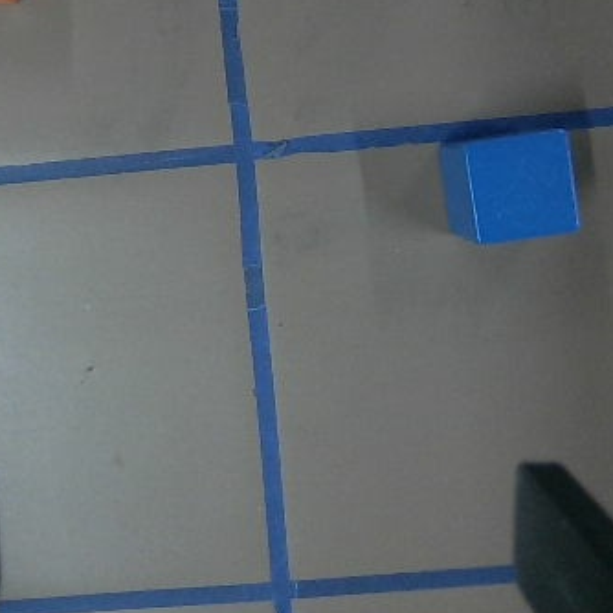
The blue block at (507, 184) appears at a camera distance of 15.9 inches.
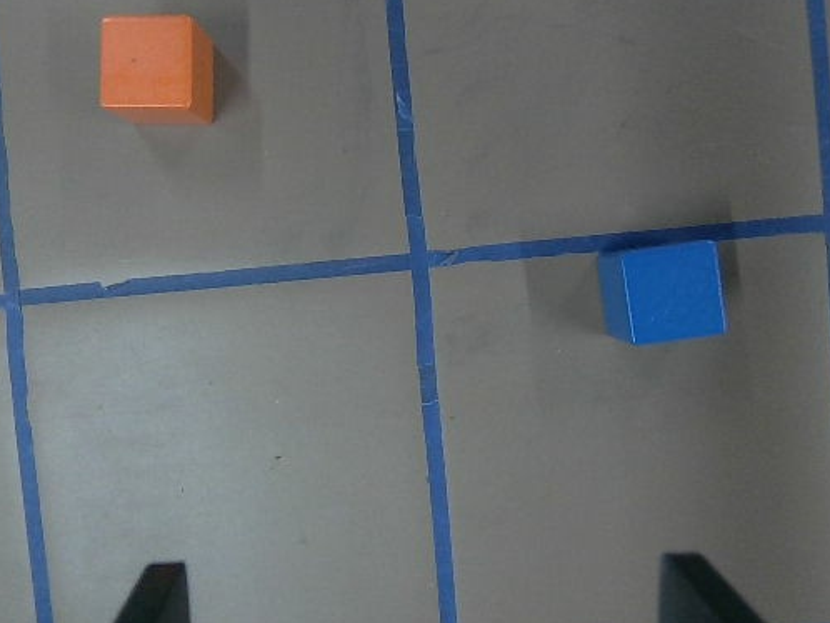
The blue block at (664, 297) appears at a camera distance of 15.7 inches.
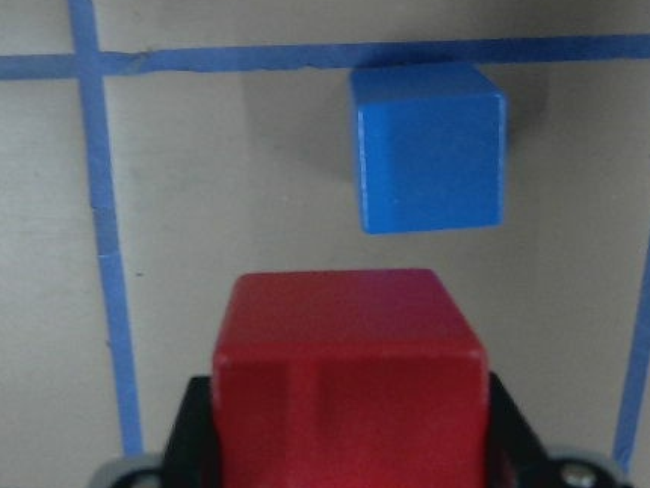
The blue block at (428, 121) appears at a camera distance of 9.2 inches.
